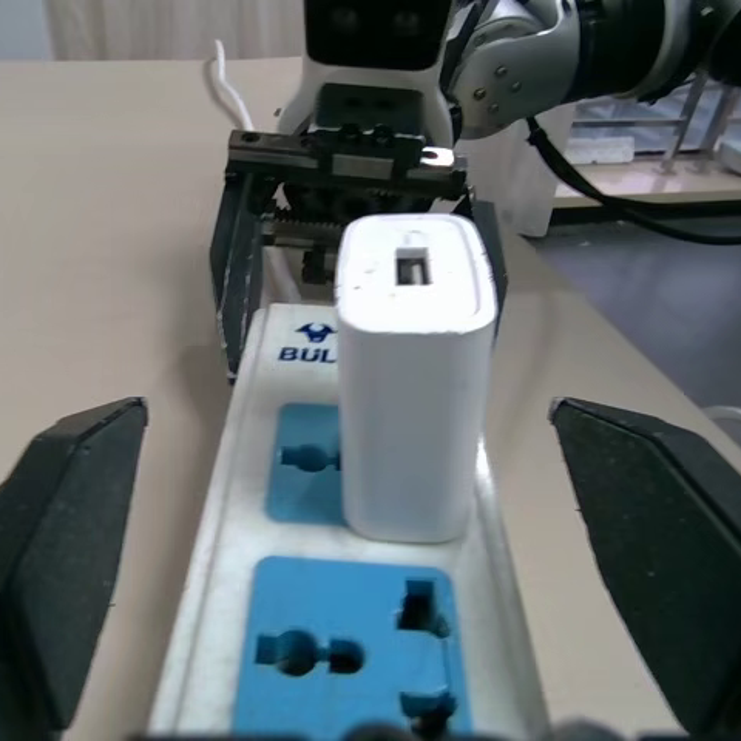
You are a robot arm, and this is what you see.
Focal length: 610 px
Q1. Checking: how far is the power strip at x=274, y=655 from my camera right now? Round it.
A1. about 10cm

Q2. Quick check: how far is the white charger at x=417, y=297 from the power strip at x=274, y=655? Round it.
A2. about 7cm

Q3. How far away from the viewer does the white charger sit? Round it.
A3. about 10cm

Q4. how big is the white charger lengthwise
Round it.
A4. about 6cm

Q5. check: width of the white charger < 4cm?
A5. yes

